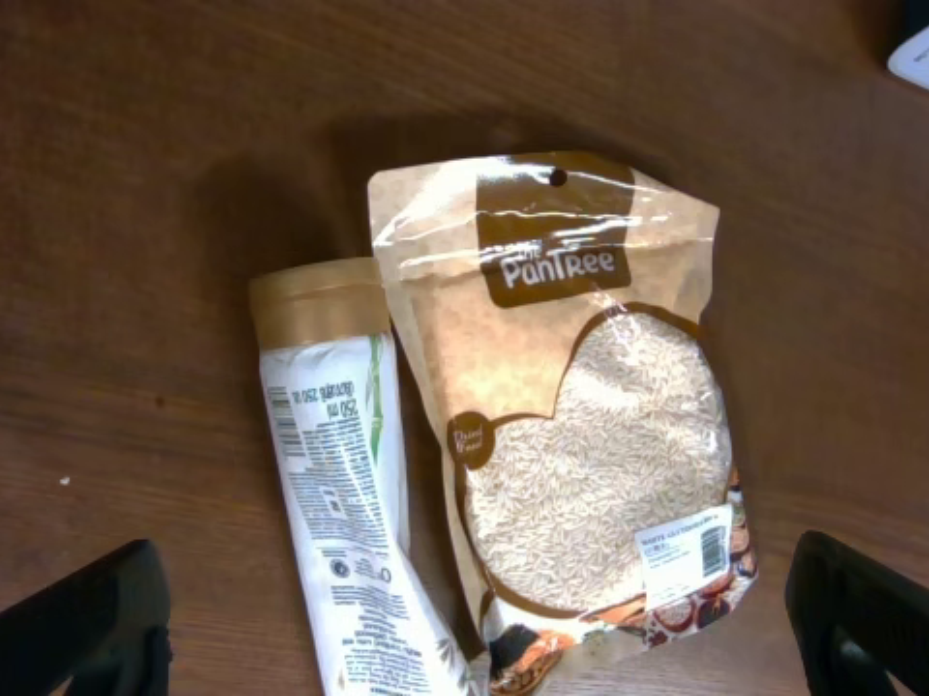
### How much farther forward along the tool axis is the PanTree rice pouch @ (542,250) than the fingertips?
Options: 19.4 centimeters | 13.0 centimeters | 8.7 centimeters
19.4 centimeters

### Side of the PanTree rice pouch with respect to the end effector: left or right?
Options: right | left
right

